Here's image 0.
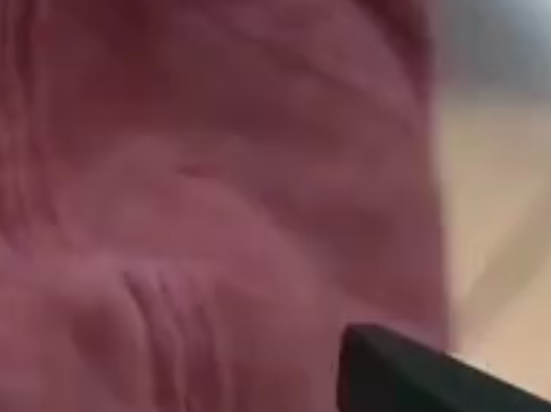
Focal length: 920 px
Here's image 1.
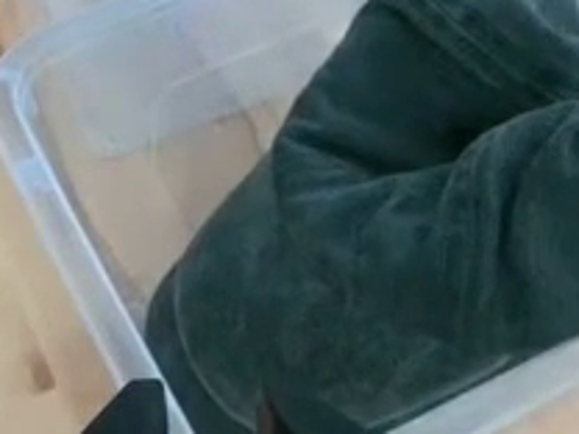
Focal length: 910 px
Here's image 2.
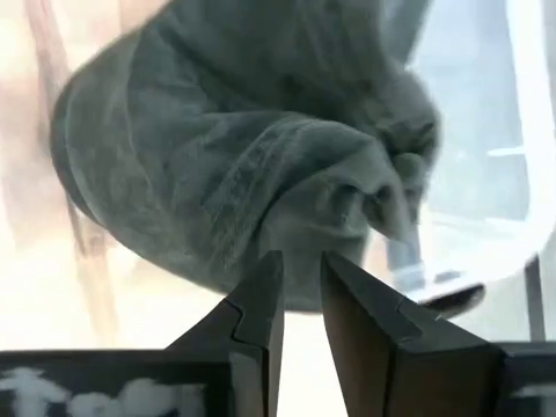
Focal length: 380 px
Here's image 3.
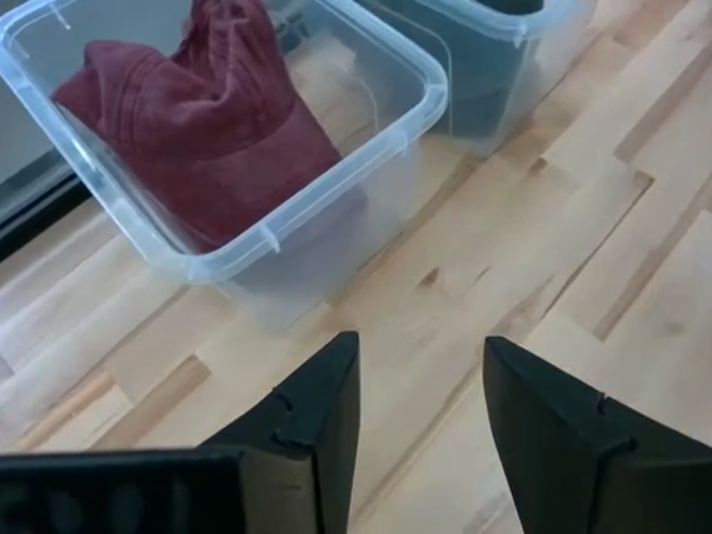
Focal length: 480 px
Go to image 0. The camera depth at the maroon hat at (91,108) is 127 mm.
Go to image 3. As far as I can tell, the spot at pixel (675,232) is 373 mm from the camera.
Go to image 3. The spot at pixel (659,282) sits 356 mm from the camera.
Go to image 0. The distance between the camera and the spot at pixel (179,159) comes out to 129 mm.
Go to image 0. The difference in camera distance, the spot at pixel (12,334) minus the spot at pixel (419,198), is -30 mm.
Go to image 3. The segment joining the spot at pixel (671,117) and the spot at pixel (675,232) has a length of 123 mm.
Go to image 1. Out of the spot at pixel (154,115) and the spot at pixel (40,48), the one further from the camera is the spot at pixel (154,115).
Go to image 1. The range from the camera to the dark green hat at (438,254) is 275 mm.
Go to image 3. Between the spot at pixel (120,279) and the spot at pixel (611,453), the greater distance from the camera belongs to the spot at pixel (120,279).
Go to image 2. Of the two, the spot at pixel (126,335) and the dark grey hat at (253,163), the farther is the spot at pixel (126,335).
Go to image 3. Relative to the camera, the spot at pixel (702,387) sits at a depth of 320 mm.
